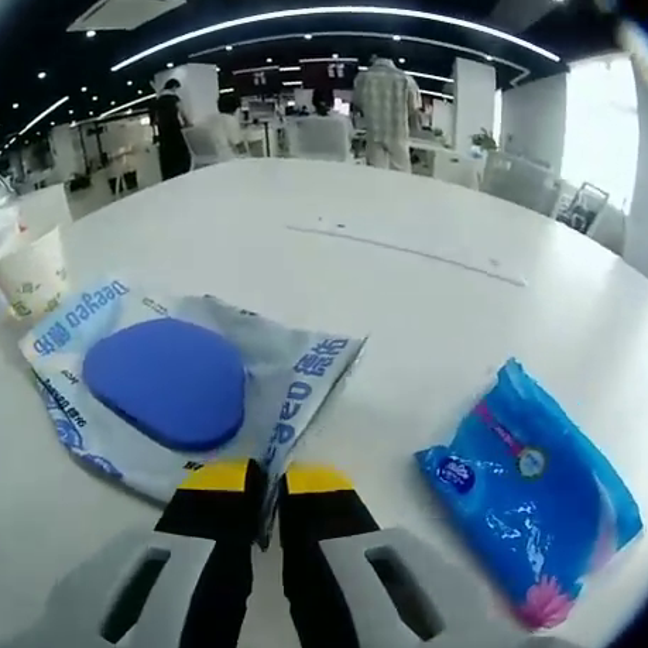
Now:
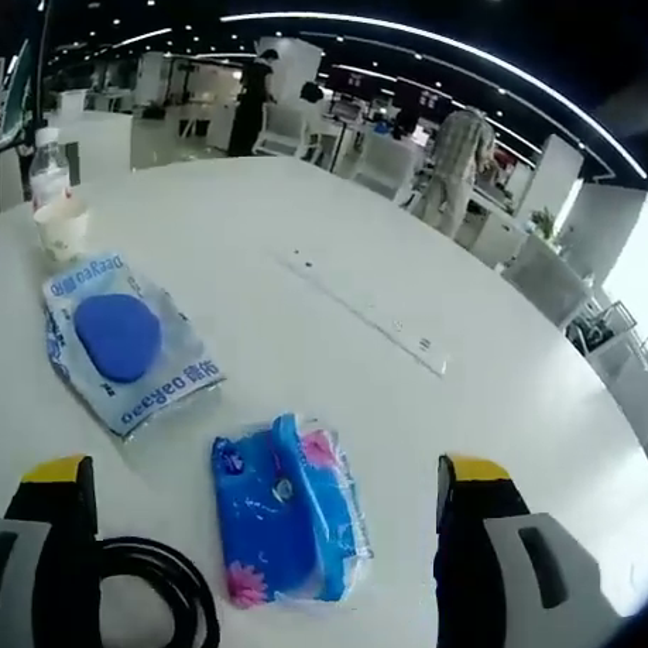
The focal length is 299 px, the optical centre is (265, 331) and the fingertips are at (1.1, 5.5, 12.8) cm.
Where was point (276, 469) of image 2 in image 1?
[508, 447]
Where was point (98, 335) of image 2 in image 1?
[135, 390]
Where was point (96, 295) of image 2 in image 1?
[105, 337]
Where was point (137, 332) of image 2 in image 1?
[197, 360]
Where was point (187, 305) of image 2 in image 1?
[241, 303]
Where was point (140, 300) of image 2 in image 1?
[175, 318]
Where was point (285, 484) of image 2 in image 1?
[530, 457]
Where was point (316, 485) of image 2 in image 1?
[570, 428]
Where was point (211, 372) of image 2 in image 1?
[337, 348]
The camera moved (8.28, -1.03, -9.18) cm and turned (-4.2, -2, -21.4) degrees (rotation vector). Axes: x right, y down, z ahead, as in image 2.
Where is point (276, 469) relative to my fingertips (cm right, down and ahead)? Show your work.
Same point in image 1: (508, 447)
Lens distortion: too large to triangulate
Estimated depth: about 18.8 cm
Right of the camera: about 0.7 cm
Down from the camera: about 9.4 cm
Offset = (right, down, depth) - fingertips = (0.7, 9.4, 18.8) - (1.1, 5.5, 12.8) = (-0.4, 3.9, 6.0) cm
If I closed now, would that point be between the fingertips? no
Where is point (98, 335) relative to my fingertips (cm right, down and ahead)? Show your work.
Same point in image 1: (135, 390)
Lens distortion: too large to triangulate
Estimated depth: about 24.2 cm
Right of the camera: about -15.2 cm
Down from the camera: about 0.3 cm
Offset = (right, down, depth) - fingertips = (-15.2, 0.3, 24.2) - (1.1, 5.5, 12.8) = (-16.3, -5.2, 11.4) cm
If I closed now, would that point be between the fingertips? no
